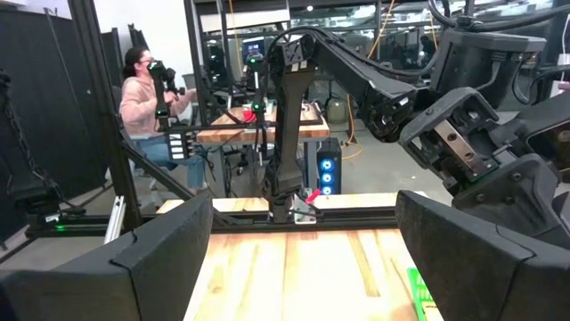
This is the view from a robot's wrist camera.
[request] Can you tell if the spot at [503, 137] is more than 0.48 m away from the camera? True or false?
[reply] False
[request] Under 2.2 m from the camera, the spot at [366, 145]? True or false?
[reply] False
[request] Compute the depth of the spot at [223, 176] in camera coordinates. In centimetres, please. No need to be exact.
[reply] 197 cm
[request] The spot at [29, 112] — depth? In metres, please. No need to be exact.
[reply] 2.44 m
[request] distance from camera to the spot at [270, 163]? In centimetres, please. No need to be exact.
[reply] 65 cm
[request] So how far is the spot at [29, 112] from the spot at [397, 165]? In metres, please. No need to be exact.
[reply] 3.56 m
